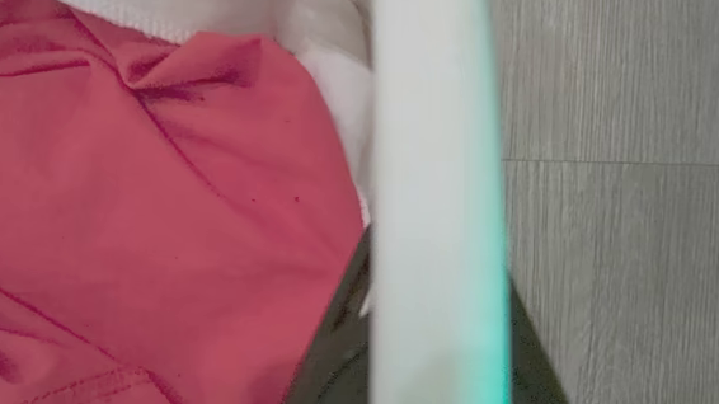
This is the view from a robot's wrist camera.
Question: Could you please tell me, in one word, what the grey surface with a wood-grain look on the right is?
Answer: Floor

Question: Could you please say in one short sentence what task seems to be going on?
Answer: The camera seems to be close to some fabric items, perhaps to pick them up or sort them, though the exact task isn't clear.

Question: Give the depth of the point at <233, 211> relative to the camera. Roughly is fine.
Answer: 16 cm.

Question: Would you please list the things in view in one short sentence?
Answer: There is pinkish-red fabric, white fabric, a blurry white upright strip with a teal edge, a dark tapered object behind it, and a grey wood-grain surface.

